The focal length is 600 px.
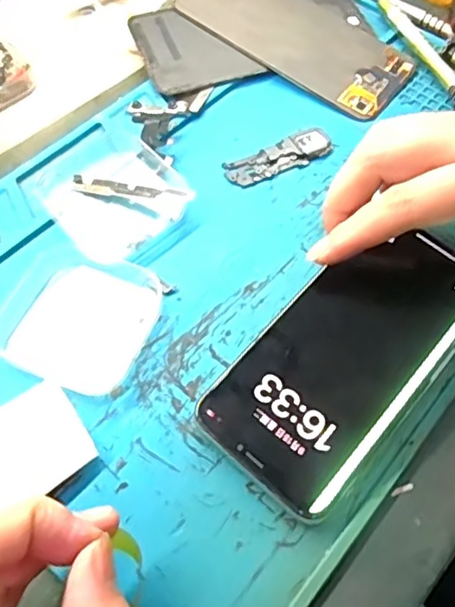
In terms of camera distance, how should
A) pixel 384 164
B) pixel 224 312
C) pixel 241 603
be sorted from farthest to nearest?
pixel 224 312
pixel 384 164
pixel 241 603

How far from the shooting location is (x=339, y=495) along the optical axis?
24.0 cm

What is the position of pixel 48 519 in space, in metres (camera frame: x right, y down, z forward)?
(-0.052, 0.063, 0.183)

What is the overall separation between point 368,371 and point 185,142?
169mm

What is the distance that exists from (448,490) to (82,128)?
26.8cm

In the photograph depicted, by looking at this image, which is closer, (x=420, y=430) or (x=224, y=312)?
(x=420, y=430)

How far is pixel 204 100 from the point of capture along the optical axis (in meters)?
0.35

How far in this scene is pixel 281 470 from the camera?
0.24m

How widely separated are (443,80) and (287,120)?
10.4 centimetres

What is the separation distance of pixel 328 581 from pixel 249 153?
221mm

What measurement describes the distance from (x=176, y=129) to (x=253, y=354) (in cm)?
15.4

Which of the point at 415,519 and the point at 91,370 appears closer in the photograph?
the point at 415,519

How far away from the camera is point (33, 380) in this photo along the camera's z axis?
26.6cm

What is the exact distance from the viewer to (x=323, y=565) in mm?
232

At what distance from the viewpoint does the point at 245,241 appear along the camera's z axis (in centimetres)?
30.9

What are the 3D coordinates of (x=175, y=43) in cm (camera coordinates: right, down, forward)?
(-3.2, -16.2, 36.9)

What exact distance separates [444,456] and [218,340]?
0.11 m

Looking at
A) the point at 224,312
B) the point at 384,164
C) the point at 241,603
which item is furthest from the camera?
the point at 224,312

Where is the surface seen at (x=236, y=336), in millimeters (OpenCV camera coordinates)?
(5, 15, 281)

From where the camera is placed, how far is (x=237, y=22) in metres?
0.38

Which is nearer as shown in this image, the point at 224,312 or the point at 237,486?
the point at 237,486

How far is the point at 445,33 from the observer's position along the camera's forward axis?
1.272 ft

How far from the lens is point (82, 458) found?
25.2 cm
